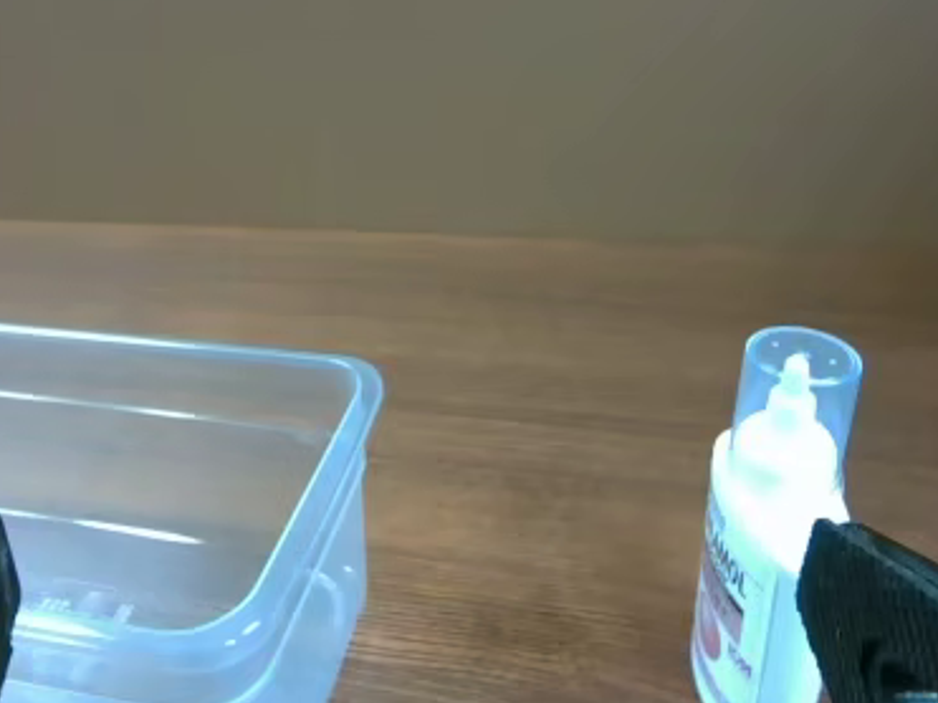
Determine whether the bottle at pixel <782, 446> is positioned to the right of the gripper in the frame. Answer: yes
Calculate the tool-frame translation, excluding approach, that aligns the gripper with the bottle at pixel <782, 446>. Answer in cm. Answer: right 9.6 / down 6.9
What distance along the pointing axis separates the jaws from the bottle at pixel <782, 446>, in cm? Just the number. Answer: 11.0
